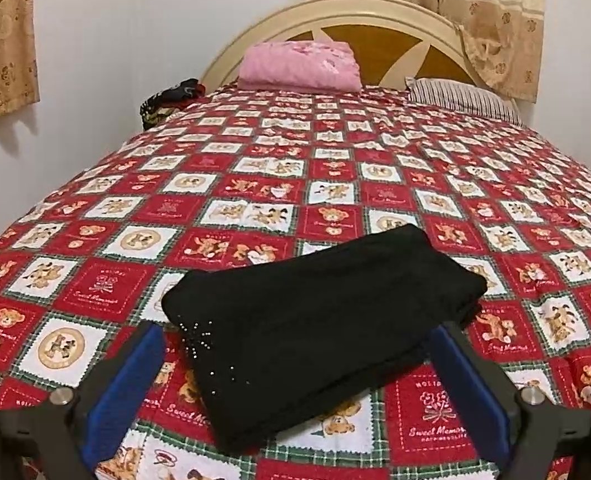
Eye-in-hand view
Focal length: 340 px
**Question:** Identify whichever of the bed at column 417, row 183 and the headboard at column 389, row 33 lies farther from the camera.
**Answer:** headboard

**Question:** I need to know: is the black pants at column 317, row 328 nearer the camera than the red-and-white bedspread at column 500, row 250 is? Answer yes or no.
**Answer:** Yes

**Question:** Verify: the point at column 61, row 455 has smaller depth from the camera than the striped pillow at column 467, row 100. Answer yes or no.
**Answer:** Yes

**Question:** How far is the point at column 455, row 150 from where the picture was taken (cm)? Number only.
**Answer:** 83.4

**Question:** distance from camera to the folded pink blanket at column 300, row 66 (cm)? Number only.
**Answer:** 138.2

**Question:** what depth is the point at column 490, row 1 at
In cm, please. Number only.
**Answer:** 137.0

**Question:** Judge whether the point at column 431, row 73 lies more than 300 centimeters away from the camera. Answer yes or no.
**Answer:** No

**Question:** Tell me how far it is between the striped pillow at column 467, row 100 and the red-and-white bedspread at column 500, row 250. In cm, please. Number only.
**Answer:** 131.1

